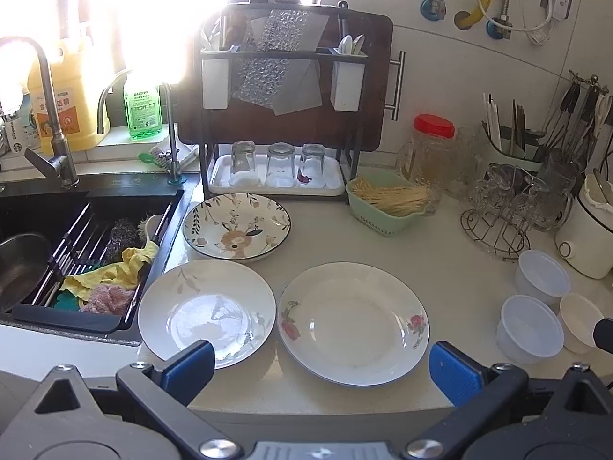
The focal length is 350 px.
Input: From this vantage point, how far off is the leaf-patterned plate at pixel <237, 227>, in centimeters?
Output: 60.8 cm
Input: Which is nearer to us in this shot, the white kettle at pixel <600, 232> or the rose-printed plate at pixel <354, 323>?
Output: The rose-printed plate
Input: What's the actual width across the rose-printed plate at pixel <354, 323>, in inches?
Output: 8.0 in
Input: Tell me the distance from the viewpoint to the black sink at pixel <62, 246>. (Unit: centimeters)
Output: 55.8 cm
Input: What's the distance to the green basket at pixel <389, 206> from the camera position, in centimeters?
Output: 61.8 cm
